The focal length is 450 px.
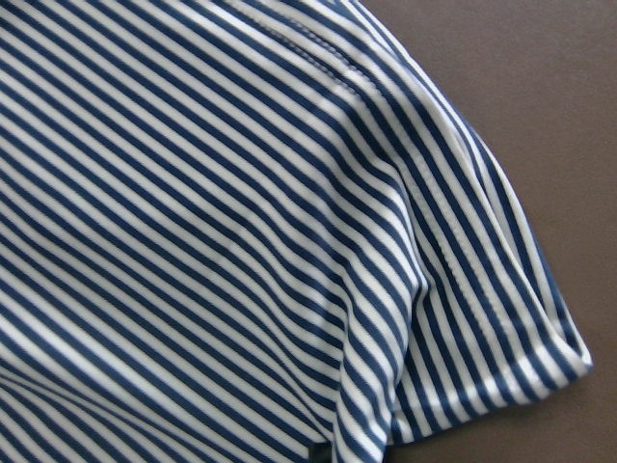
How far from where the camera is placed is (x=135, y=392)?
0.151 metres

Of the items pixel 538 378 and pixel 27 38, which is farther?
pixel 27 38

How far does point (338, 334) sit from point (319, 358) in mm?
10

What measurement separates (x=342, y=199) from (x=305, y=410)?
0.241 ft

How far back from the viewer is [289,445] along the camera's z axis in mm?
150

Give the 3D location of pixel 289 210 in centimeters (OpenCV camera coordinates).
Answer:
(-0.7, -0.7, 15.2)

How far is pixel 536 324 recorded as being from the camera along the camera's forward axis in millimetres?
145

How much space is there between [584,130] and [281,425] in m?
0.146

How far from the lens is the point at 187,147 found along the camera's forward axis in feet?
0.520

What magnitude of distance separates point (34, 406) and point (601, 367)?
0.635 feet

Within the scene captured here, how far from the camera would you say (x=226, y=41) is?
15.8 centimetres

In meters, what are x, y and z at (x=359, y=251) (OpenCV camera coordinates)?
(0.017, 0.007, 0.151)

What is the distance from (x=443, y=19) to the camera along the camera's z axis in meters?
0.160

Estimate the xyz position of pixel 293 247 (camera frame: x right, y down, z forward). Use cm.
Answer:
(-0.6, 0.6, 15.2)

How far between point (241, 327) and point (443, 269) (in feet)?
0.236

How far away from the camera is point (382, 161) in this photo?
155mm

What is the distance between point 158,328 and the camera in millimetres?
156

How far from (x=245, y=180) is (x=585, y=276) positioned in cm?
12.0

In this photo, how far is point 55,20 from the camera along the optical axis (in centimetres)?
16.5
